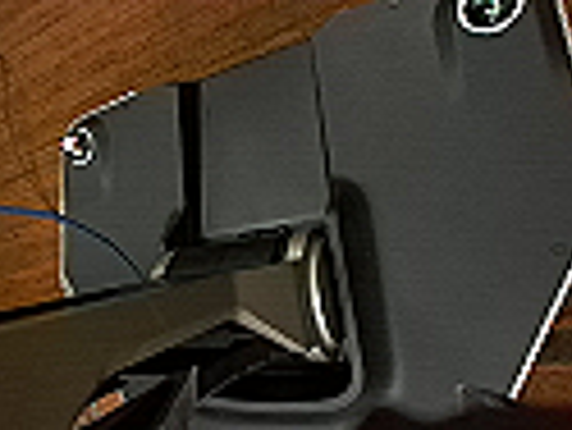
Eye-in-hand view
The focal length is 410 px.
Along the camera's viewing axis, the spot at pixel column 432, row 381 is 38 centimeters out.
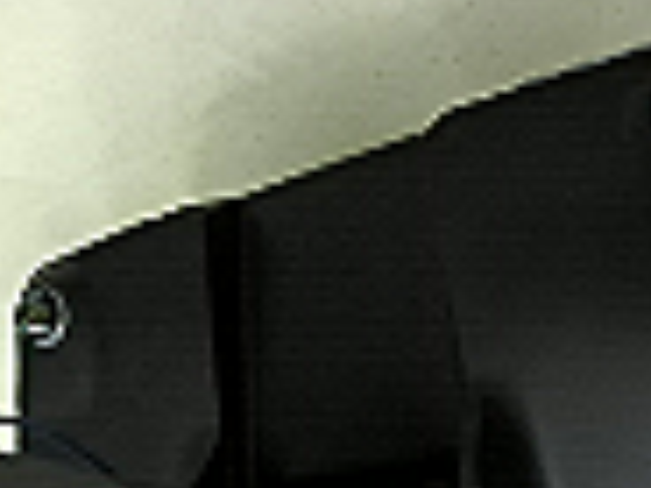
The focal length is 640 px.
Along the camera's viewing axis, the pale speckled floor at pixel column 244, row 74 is 87 centimeters out.
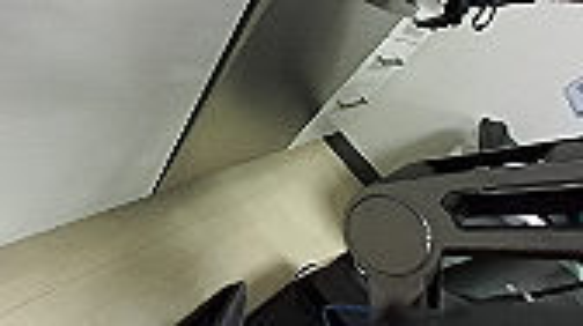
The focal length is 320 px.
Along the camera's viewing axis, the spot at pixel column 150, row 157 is 73 centimeters out.
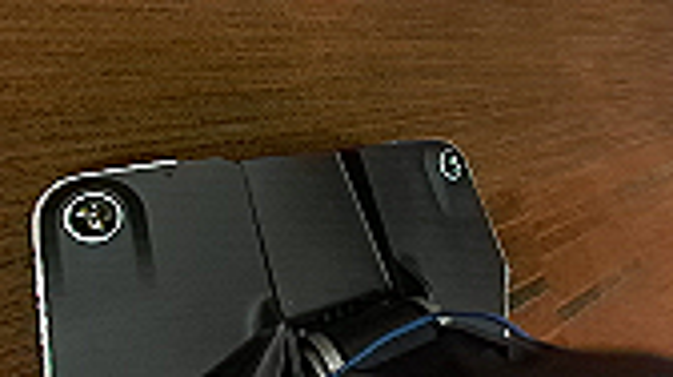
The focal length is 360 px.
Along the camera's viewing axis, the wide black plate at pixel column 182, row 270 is 43 centimeters out.
